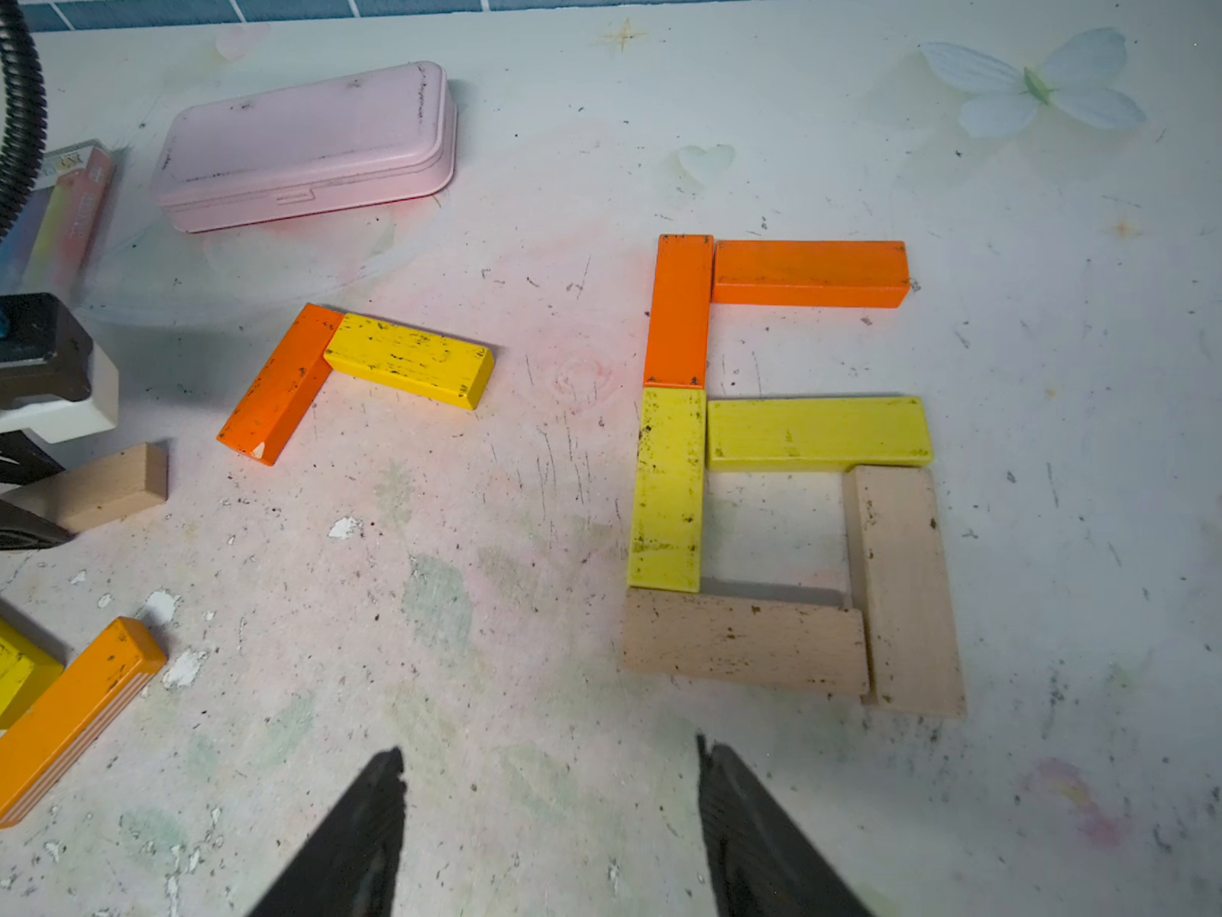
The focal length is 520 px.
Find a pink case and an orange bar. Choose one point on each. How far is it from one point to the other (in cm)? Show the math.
Pink case: at (350, 141), depth ≈ 32.2 cm
Orange bar: at (854, 275), depth ≈ 25.3 cm
Gap in the image plane ≈ 29.2 cm
Depth gap = 32.2 − 25.3 = 6.9 cm
Distance = √(gap in the image plane² + depth gap²) = √(29.2² + 6.9²) = 30.0 cm
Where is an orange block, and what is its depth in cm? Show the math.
Pixel: (29, 759)
Opposite edges: (35, 702), (84, 749)
Apparent span = √((84 − 35)² + (749 − 702)²) = 68 px
True span ≈ 3.1 cm
Distance from the camera = focal length × true span ÷ apparent span = 520 × 3.1 ÷ 68 = 23.7 cm
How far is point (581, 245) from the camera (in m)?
0.304
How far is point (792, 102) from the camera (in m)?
0.322
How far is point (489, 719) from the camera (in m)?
0.216
